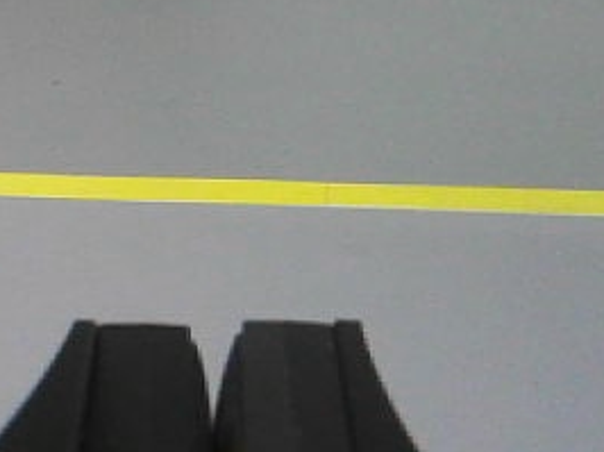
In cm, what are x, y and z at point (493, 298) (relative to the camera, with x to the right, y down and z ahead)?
(22.7, 8.5, 137.6)

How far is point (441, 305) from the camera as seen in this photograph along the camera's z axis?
1.37m

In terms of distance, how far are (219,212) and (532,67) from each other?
1.909 ft

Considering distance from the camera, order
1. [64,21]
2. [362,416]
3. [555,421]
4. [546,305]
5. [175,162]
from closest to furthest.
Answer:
[362,416], [555,421], [546,305], [175,162], [64,21]

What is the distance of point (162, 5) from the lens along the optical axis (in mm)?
1928

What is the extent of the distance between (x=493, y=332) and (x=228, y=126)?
0.53 metres

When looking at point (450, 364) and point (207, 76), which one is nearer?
point (450, 364)

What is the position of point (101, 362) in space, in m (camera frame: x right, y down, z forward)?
(-0.027, 0.018, 0.151)

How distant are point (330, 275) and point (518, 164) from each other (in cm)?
34.6

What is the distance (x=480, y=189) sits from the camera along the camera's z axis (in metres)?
1.53

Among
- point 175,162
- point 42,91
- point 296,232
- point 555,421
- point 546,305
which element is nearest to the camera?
point 555,421

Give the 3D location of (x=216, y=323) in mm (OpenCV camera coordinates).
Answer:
(-101, 115, 1341)

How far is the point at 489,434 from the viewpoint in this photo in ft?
4.01

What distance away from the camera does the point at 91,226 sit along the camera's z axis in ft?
4.86

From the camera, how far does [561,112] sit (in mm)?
1665

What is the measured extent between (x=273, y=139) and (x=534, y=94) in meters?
0.40

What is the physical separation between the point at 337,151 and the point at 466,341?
1.289ft

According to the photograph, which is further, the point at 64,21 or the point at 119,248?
the point at 64,21

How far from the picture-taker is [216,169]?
1572 mm

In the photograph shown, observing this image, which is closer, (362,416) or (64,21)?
(362,416)

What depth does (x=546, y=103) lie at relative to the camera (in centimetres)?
168.7

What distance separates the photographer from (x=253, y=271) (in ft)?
4.64

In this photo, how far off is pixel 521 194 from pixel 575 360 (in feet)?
0.97
